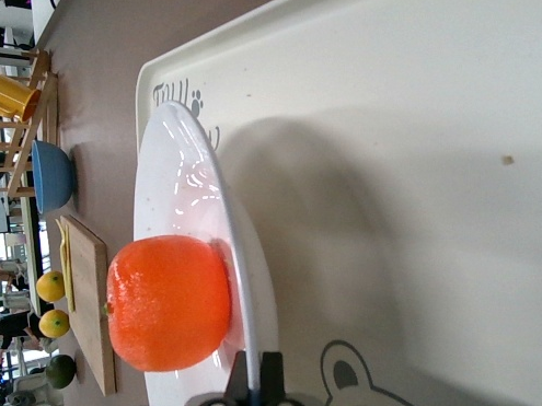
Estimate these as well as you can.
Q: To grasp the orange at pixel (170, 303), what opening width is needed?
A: 2.3 inches.
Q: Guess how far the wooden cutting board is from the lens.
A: 24.9 inches.
